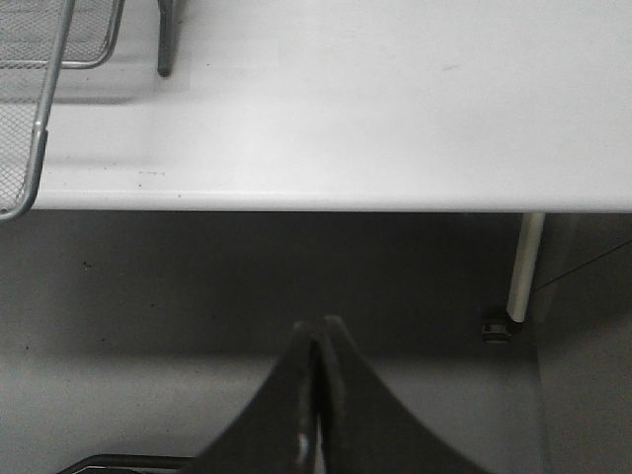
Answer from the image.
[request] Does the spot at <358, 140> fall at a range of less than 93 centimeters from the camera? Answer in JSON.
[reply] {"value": true}
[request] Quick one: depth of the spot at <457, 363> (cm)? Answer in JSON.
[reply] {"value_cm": 108.7}
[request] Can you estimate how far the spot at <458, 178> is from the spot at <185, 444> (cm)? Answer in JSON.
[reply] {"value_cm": 92.1}
